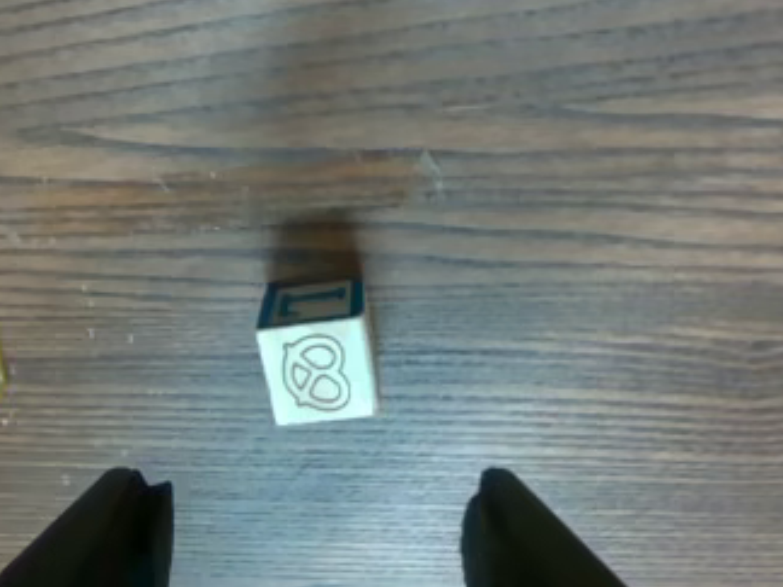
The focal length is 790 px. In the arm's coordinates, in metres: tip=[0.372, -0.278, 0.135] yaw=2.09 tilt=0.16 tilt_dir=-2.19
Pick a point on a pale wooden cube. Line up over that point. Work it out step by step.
Pale wooden cube: at (312, 329)
Spot straight below the gripper: (320, 206)
Gap right in the image ≈ 0.000 m
Gap up in the image ≈ -0.025 m
Image right, in the arm's axes = (cos(yaw), sin(yaw)) = (cos(2.09), sin(2.09)) = (-0.496, 0.868)
Image up, in the arm's axes = (-sin(yaw), cos(yaw)) = (-0.868, -0.496)
Move = gap right · image right + gap up · image up = 0.000 · (-0.496, 0.868) + (-0.025) · (-0.868, -0.496) = (0.022, 0.012) m
New position = tip + move = (0.372, -0.278) + (0.022, 0.012) = (0.394, -0.266) m
Distance to move = √(0.022² + 0.012²) = 0.025 m
Lined up before the move (within 0.02 m)? 0.025 ≥ 0.02, so no
